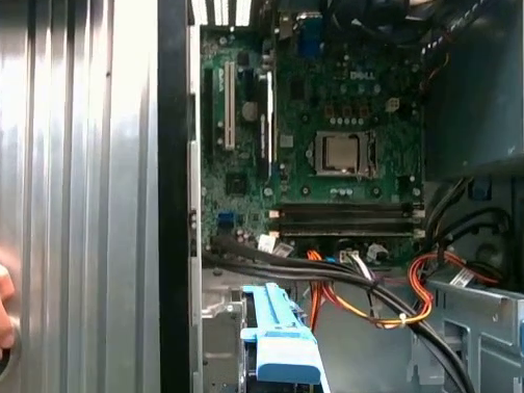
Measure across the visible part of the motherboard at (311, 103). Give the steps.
Real span ~ 22.1 cm
Edge pixels: (311, 19), (311, 247)
Span in pixels = 247 - 19 = 228 px
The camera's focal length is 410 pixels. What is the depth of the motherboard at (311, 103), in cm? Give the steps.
Depth = focal length * real span / span in pixels = 410 * 22.1 / 228 = 39.7 cm
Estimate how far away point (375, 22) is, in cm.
34.9
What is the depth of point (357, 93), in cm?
42.5
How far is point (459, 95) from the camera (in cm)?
37.5
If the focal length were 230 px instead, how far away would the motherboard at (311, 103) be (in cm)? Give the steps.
Depth = focal length * real span / span in pixels = 230 * 22.1 / 228 = 22.3 cm
